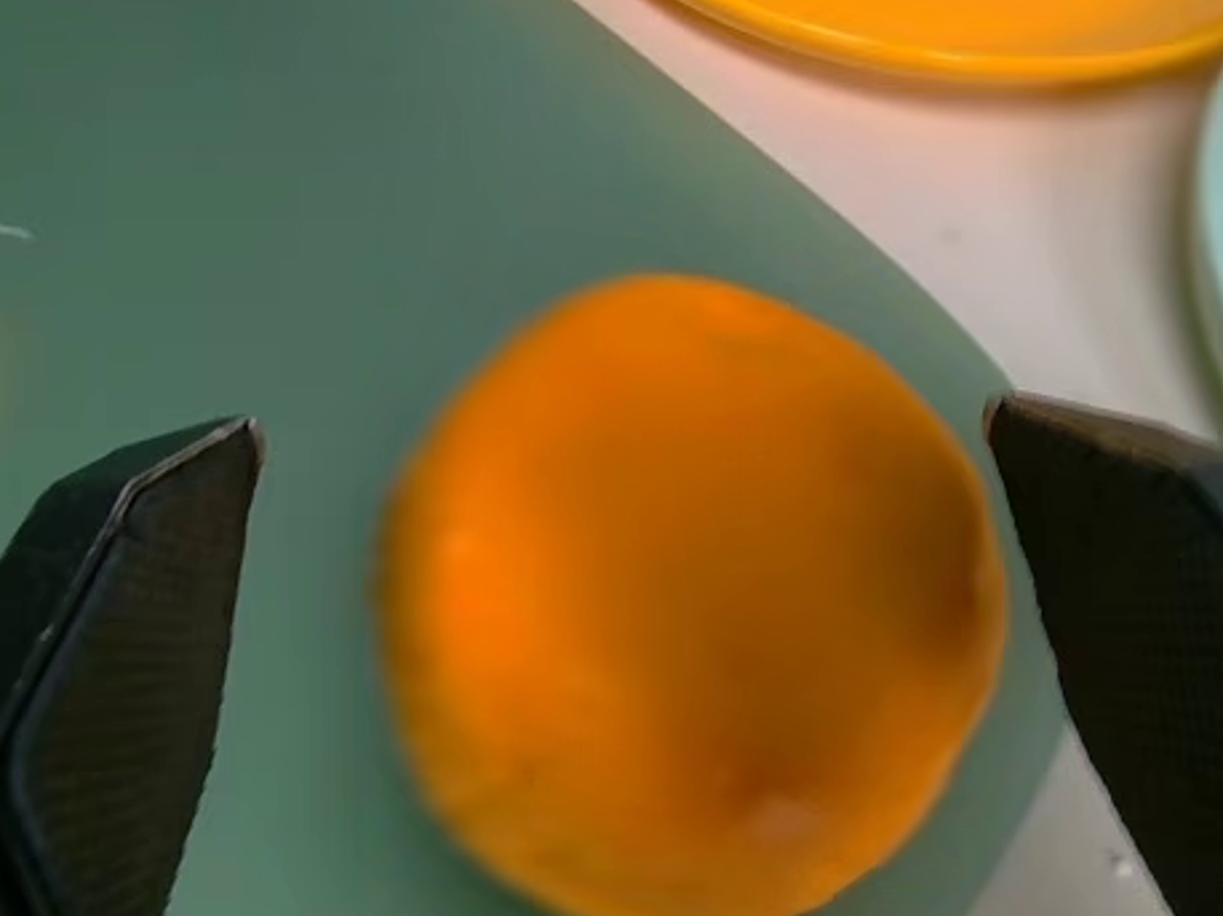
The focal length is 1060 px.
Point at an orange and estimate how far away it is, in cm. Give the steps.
Location: (692, 596)
Endpoints: (406, 471), (957, 759)
Size in the image = √((957 − 406)² + (759 − 471)²) = 622 px
Physical size ≈ 6.4 cm
Distance = focal length × physical size / size in the image = 1060 × 6.4 / 622 = 10.9 cm
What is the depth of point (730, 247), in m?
0.199
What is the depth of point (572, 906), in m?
0.105
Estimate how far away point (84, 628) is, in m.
0.064
